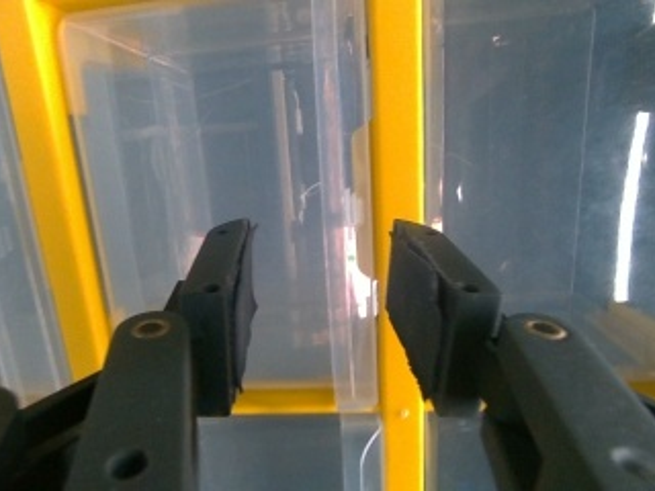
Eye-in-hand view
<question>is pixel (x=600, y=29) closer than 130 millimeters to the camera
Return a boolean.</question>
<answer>False</answer>
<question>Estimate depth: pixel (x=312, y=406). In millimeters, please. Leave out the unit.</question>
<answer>140</answer>
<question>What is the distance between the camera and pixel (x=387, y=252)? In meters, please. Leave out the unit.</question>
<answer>0.118</answer>
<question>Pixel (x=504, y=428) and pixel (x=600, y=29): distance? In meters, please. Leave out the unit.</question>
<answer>0.163</answer>
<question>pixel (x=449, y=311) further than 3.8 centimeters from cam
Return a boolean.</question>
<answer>True</answer>
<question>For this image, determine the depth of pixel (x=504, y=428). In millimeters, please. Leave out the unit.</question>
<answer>67</answer>
